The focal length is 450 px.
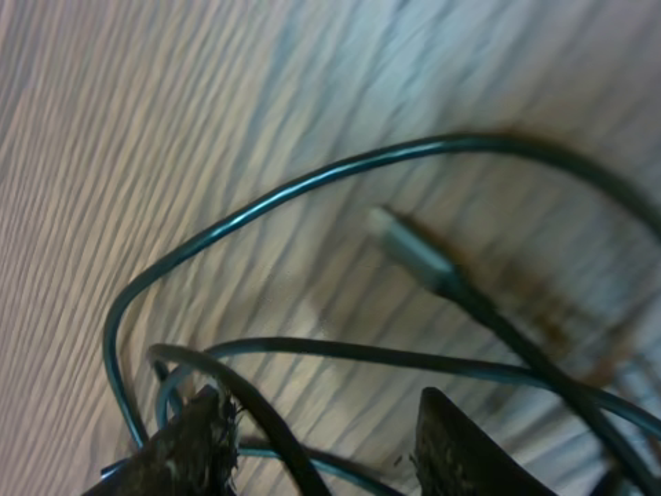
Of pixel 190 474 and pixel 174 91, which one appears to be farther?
pixel 174 91

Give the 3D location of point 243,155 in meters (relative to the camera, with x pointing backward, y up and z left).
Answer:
(-0.141, 0.029, 0.028)

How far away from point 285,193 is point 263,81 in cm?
3.4

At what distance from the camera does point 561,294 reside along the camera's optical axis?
0.401ft

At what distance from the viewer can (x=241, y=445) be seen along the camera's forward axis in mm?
174

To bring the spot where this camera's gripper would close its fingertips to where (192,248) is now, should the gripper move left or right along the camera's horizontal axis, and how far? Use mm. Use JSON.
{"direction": "left", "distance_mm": 48}

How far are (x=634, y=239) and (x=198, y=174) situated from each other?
12.8 cm

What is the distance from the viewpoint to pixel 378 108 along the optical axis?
0.406 feet

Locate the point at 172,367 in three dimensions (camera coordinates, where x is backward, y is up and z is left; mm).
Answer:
(-175, -47, 62)

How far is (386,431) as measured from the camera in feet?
0.504

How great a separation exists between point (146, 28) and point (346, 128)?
2.84 inches

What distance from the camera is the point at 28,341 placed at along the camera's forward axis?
20.2cm

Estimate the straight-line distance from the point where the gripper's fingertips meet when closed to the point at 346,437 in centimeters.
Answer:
7.4

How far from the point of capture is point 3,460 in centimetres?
23.8

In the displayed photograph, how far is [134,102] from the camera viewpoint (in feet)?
0.487

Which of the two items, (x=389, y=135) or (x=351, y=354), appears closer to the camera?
(x=389, y=135)

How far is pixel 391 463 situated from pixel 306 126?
0.118 metres

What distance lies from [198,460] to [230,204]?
0.094 metres

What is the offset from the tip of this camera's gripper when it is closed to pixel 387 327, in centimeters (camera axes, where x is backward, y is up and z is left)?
(-4.7, 0.9, -1.8)

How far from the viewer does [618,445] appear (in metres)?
0.123

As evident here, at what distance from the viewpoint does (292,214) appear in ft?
0.464

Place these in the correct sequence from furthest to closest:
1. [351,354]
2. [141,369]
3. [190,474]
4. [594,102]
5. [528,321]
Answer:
[141,369]
[351,354]
[528,321]
[594,102]
[190,474]

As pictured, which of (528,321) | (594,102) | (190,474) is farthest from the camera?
(528,321)

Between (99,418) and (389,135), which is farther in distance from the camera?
(99,418)

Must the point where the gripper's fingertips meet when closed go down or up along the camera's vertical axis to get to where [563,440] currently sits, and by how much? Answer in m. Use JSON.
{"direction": "down", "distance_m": 0.024}

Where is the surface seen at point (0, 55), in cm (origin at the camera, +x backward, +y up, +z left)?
(-16.1, 7.0, 12.0)
